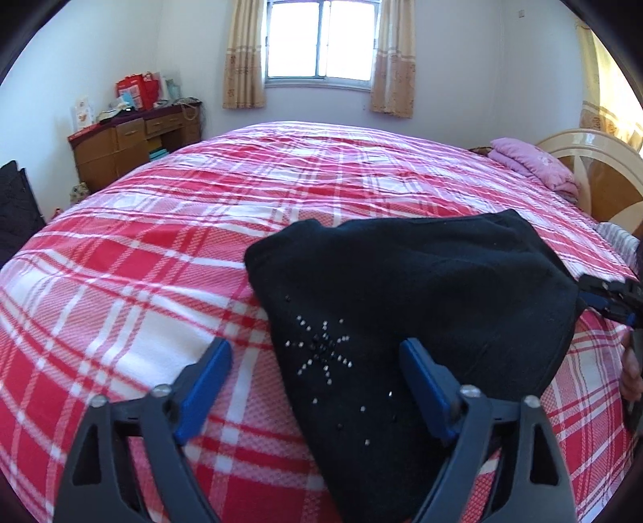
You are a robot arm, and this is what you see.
(1) How far is the spot at x=375, y=304 from where the picture was taken? Use m. Number only.
Solution: 0.12
(2) I need the actual distance from the spot at x=283, y=105 to the spot at x=201, y=463, not the on-screen one. Use m. Number only.
Solution: 2.34
(3) At which pixel can you see the brown desk, and how far away, in m?
Solution: x=129, y=145, 1.08 m
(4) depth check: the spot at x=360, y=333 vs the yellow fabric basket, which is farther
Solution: not in this picture
